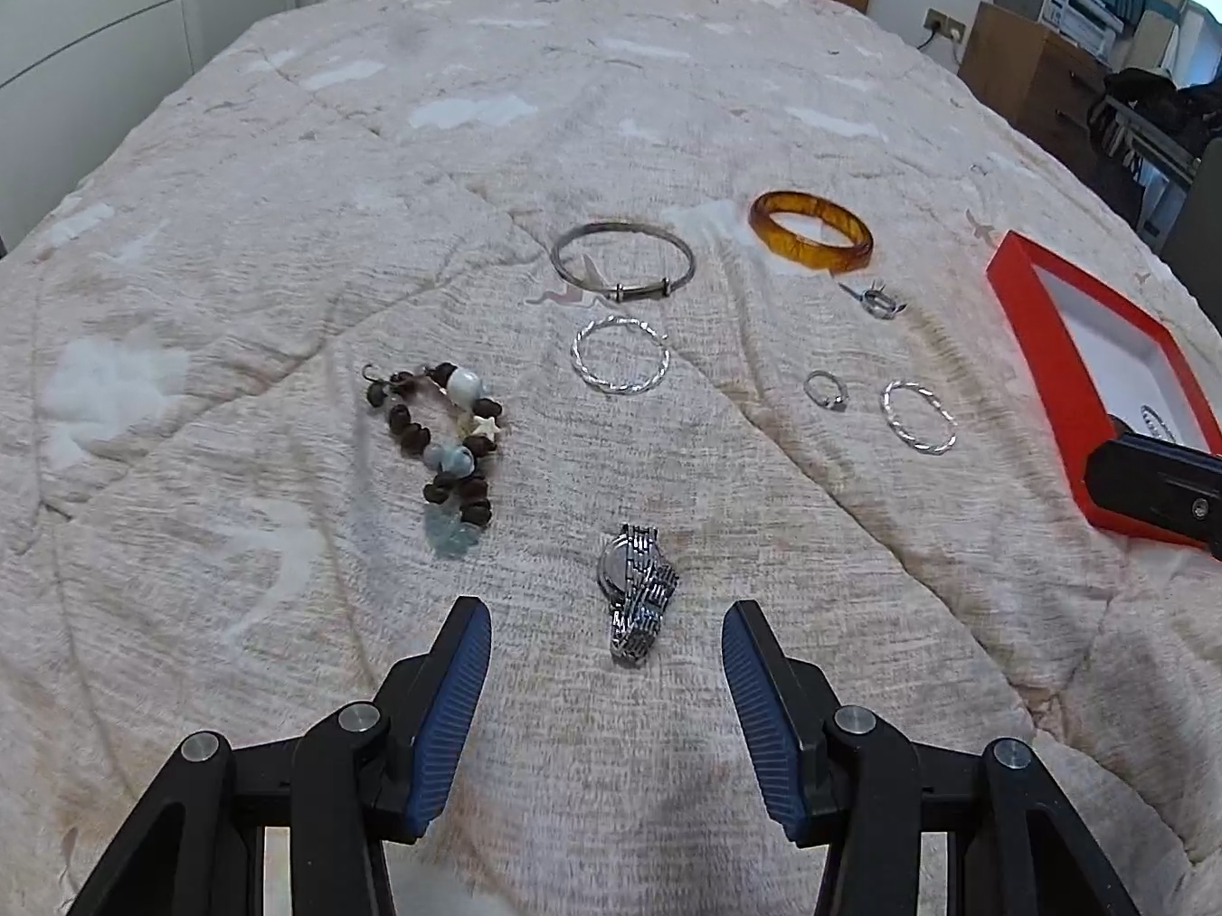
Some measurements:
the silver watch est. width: 0.02 m
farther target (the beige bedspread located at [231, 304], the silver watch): the beige bedspread
